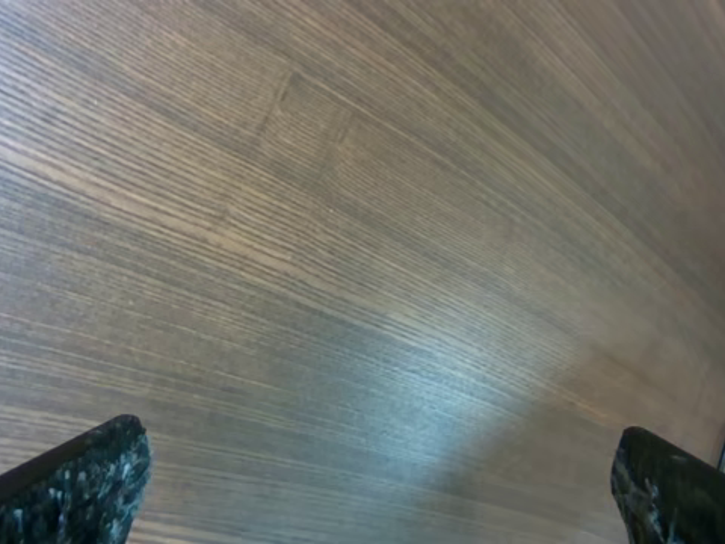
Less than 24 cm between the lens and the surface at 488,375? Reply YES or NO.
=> NO.
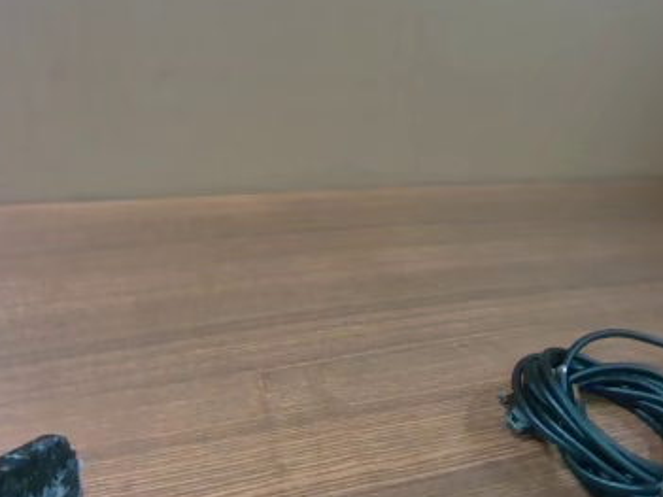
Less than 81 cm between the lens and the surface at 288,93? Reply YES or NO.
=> YES.
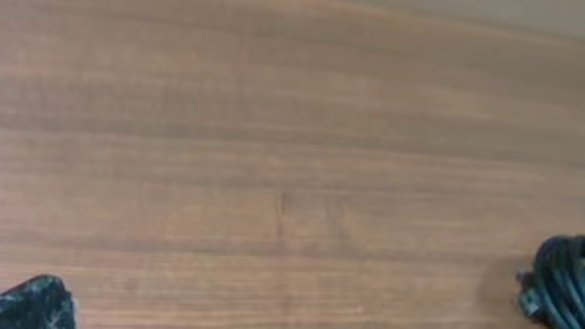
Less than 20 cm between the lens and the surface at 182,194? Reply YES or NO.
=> NO.
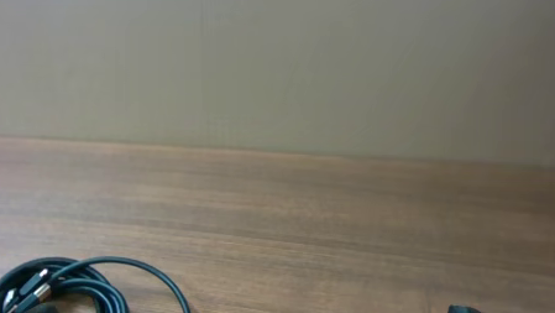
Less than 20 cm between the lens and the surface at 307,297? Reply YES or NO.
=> NO.
